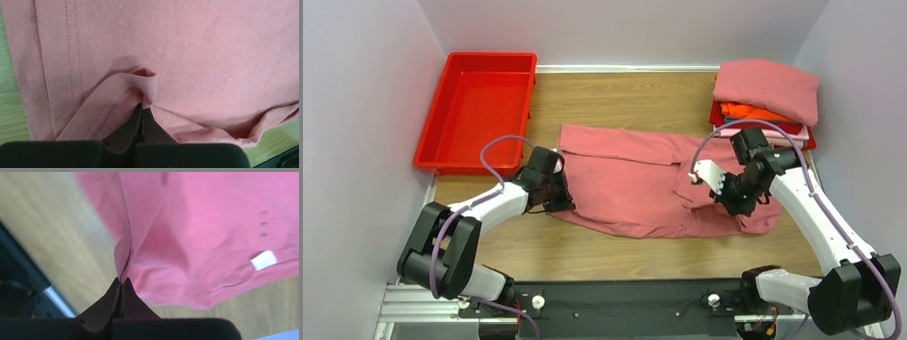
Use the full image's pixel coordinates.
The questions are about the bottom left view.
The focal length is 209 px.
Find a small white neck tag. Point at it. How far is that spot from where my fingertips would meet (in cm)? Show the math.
Where the fingertips would meet: pixel (122, 281), depth: about 14.9 cm
Small white neck tag: pixel (263, 260), depth: about 26.2 cm
Ahead = object depth - fingertip depth = 26.2 - 14.9 = 11.3 cm
Right of the fingertips: about 17.5 cm
Down from the fingertips: about -1.1 cm
Straight-line distance = sqrt(ahead^2 + right^2 + down^2) = sqrt(11.3^2 + 17.5^2 + (-1.1)^2) = 20.9 cm
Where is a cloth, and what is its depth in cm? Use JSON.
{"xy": [198, 205], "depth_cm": 22.3}
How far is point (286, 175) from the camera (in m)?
0.204
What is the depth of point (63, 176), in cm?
20.9
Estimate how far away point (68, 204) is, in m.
0.225
